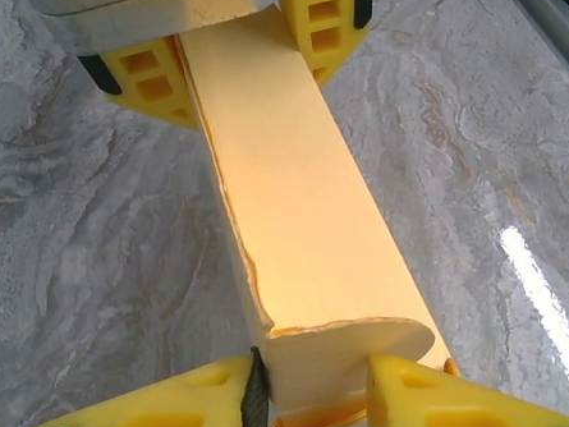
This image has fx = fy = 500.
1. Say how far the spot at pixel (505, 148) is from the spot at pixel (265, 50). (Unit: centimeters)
16.0 centimeters
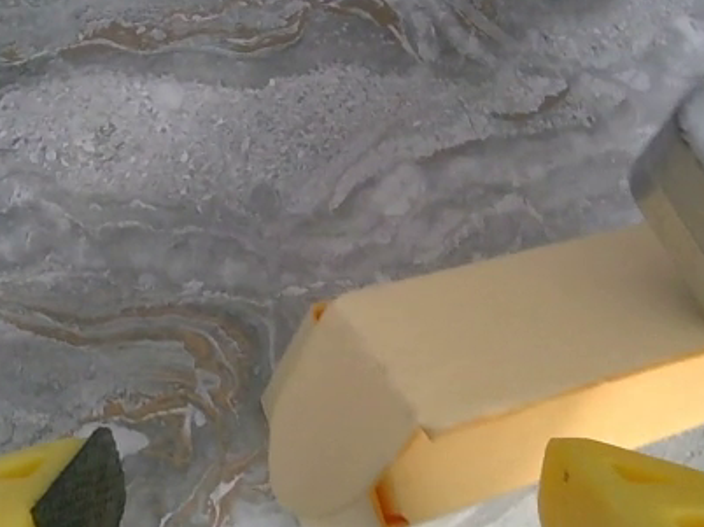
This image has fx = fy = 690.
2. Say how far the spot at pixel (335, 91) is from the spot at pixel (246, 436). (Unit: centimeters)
13.4 centimeters
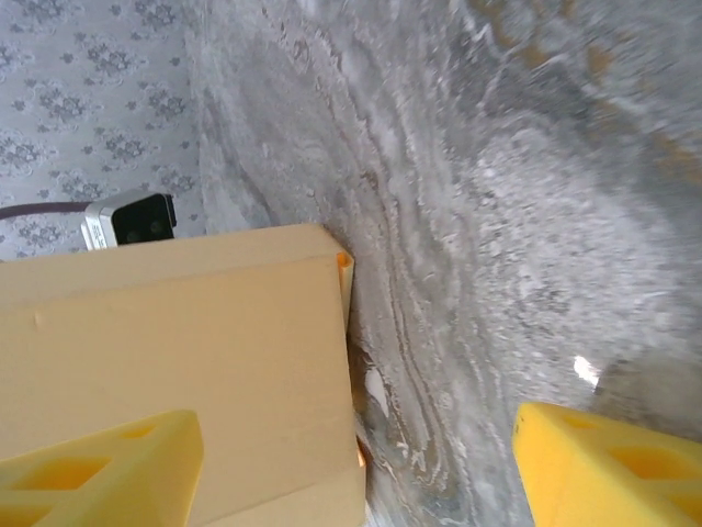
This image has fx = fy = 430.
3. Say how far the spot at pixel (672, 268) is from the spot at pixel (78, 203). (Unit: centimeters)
70.0 centimeters
